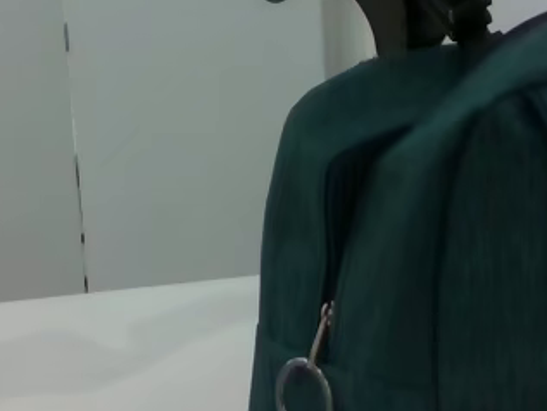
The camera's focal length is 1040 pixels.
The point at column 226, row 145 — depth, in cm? Roughly 149.0 cm.
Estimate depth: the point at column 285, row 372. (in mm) 426 mm from the camera.
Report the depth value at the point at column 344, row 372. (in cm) Roughly 39.7 cm from the viewpoint.
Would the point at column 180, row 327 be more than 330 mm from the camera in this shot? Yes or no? yes
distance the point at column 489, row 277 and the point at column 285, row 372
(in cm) 10.5 cm
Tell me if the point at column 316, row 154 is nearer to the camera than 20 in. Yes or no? yes
